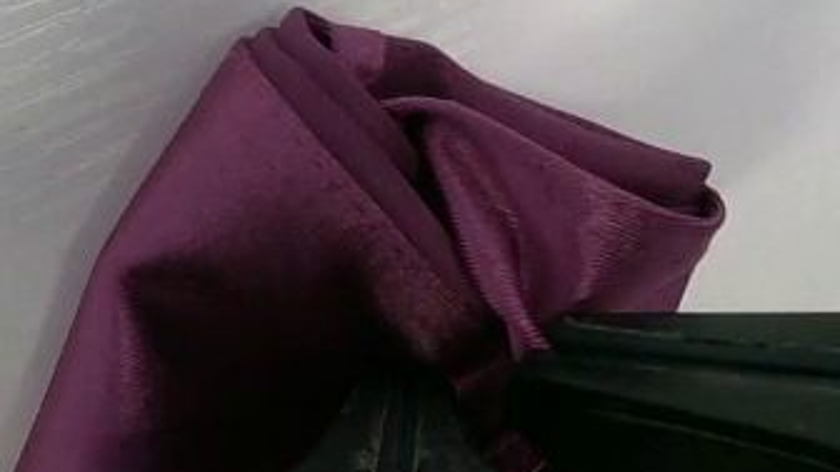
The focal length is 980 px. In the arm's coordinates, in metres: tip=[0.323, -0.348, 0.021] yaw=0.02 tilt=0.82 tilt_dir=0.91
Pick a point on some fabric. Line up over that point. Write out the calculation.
Fabric: pixel (358, 206)
Where the gripper would land: (408, 390)
Offset right in the picture: about -0.015 m
Offset up in the picture: about 0.033 m
Picture right, in the arm's axes = (cos(yaw), sin(yaw)) = (cos(0.02), sin(0.02)) = (1.000, 0.020)
Picture up, in the arm's axes = (-sin(yaw), cos(yaw)) = (-0.020, 1.000)
Move = offset right * picture right + offset up * picture up = -0.015 * (1.000, 0.020) + 0.033 * (-0.020, 1.000) = (-0.016, 0.033) m
Goal = tip + move = (0.323, -0.348) + (-0.016, 0.033) = (0.307, -0.315) m
Length of the move = sqrt((-0.016)^2 + 0.033^2) = 0.037 m
Lined up before moving (within 0.02 m)? 0.037 >= 0.02, so no
